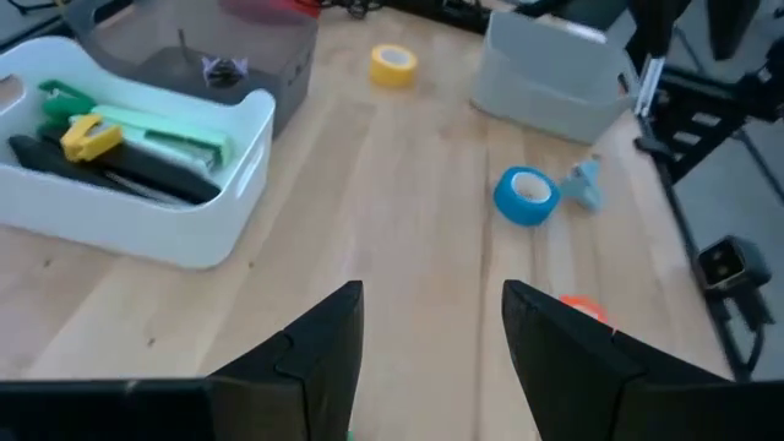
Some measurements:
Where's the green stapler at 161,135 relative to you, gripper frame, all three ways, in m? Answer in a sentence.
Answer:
The gripper-frame move from the fingertips to the green stapler at 161,135 is 0.214 m left, 0.012 m up and 0.249 m forward.
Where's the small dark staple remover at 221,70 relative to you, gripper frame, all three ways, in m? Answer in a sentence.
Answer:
The gripper-frame move from the fingertips to the small dark staple remover at 221,70 is 0.204 m left, 0.067 m up and 0.370 m forward.
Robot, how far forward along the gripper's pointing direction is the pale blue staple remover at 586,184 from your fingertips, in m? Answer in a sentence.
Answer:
Moving straight along its axis, the tool tip reaches the level of the pale blue staple remover at 586,184 after 0.332 m.
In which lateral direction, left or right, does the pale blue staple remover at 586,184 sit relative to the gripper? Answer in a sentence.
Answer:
To grasp the pale blue staple remover at 586,184, the jaws have to slide right.
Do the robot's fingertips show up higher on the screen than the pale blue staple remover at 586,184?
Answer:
No.
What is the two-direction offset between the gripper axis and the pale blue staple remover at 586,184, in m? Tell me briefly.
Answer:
You'd move 0.200 m right and 0.053 m down.
